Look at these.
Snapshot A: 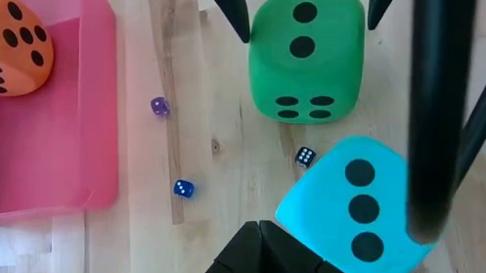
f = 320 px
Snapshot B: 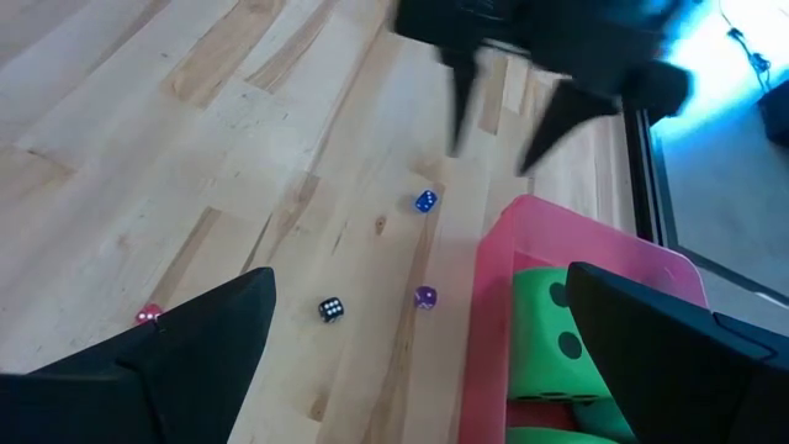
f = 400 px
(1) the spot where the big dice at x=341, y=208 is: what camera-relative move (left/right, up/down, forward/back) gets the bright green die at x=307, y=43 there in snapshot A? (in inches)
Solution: 0.5 to the right, 4.3 down and 1.1 back
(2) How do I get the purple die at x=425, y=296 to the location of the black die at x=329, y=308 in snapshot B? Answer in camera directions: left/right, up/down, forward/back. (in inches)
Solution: 2.7 to the left, 0.1 down and 1.2 back
